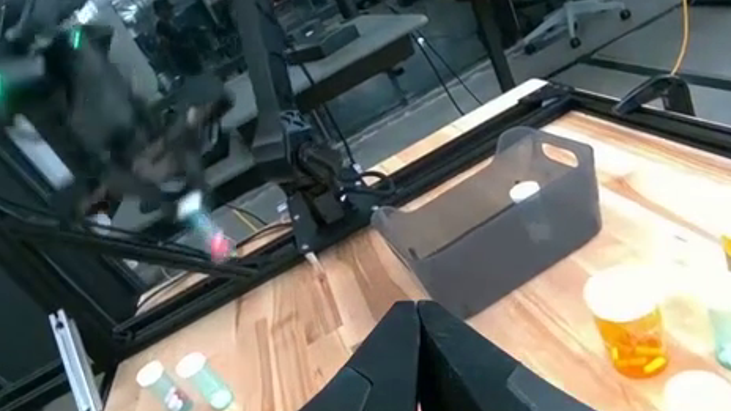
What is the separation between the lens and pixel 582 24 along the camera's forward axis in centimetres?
351.7

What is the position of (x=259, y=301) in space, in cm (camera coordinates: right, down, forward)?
(-13.6, 12.4, 65.0)

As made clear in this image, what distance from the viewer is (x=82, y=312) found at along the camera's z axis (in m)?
0.649

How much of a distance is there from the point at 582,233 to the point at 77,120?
0.439 meters

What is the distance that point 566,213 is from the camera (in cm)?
44.3

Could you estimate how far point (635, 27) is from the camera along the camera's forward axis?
3143 millimetres

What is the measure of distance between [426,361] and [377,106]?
3570mm

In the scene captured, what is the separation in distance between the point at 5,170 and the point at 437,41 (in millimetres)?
2668

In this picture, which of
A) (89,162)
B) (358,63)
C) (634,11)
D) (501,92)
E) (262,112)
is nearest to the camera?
(89,162)

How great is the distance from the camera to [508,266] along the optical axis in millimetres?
442

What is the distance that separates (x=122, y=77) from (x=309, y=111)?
600 millimetres

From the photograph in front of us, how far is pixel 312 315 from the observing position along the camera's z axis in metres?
0.572

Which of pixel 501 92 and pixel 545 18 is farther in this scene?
pixel 545 18

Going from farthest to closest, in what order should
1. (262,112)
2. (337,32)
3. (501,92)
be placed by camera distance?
(501,92), (337,32), (262,112)

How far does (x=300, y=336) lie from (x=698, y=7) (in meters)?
3.419

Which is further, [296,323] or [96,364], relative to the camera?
[96,364]

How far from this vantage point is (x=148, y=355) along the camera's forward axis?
66.7 centimetres

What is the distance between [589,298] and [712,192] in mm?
216

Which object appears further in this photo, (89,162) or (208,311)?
(208,311)

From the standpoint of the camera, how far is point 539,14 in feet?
11.653

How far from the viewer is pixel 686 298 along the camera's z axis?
36.7 centimetres

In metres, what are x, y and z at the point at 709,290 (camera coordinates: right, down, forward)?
(0.204, 0.050, 0.294)

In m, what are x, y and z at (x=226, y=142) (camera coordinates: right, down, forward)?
(-0.306, -0.137, 1.135)
